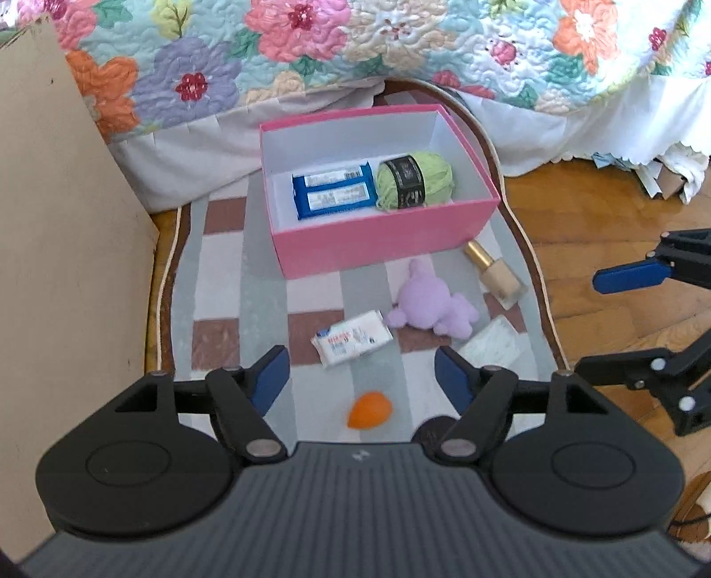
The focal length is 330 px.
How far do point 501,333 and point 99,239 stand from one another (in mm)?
487

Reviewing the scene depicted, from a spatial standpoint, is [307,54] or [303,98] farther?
[303,98]

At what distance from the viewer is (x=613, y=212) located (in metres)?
0.558

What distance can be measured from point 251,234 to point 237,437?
42.4 cm

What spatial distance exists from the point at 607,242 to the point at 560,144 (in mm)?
214

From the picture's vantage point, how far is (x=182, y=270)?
0.424 metres

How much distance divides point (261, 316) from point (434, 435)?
0.254m

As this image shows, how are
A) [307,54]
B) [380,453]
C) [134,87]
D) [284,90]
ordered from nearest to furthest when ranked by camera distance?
[380,453] < [134,87] < [307,54] < [284,90]

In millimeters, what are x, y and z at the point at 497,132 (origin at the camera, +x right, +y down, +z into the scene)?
(230, -238, 479)

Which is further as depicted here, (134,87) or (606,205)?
(606,205)

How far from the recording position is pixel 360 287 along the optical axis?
0.429 meters

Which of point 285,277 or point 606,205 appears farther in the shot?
point 606,205

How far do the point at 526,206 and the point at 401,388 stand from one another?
0.391 m

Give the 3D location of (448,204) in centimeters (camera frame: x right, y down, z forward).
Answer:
(10.2, -8.2, 36.2)

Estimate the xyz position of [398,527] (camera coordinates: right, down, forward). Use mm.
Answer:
(6, 40, 42)

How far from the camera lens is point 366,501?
0.157 feet

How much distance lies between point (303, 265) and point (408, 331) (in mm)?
152

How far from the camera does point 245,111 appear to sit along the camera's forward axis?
1.437 feet

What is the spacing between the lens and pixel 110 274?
30.7 cm

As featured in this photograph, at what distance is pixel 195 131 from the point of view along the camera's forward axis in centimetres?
41.2

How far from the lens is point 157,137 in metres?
0.382

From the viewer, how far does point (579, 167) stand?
24.03 inches

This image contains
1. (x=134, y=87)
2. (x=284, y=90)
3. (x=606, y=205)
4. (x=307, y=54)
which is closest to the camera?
(x=134, y=87)
